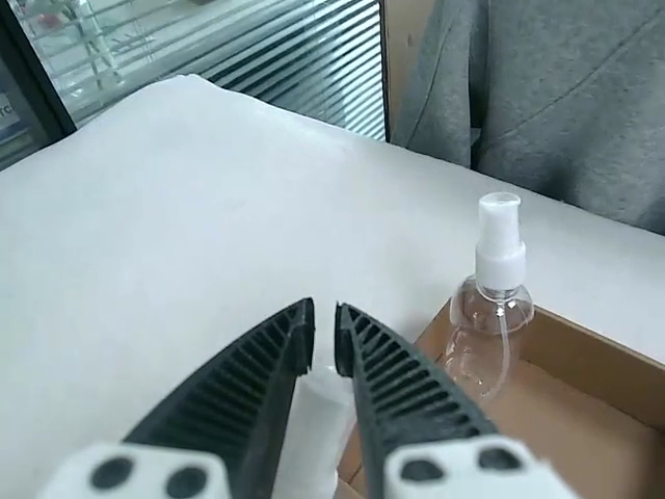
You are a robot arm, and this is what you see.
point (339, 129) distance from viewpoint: 60.0 cm
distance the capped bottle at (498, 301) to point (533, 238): 21.5 cm
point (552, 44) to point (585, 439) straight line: 33.9 cm
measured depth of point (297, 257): 44.3 cm
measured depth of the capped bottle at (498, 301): 25.4 cm
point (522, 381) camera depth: 32.6 cm
